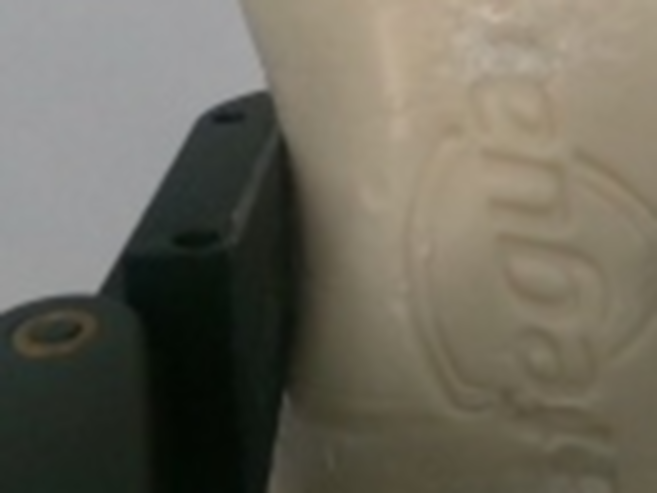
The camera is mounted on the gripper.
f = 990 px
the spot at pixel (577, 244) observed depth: 8.4 centimeters
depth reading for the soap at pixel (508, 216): 8.4 centimeters
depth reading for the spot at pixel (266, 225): 8.8 centimeters
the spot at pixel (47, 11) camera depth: 17.7 centimeters
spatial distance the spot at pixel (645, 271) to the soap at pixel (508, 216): 1.3 centimeters
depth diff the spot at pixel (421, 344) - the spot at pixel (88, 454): 2.2 centimeters
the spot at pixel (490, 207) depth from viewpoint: 8.4 centimeters
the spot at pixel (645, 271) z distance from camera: 8.4 centimeters
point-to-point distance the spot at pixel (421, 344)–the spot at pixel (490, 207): 1.4 centimeters
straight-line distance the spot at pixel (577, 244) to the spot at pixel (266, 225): 2.7 centimeters
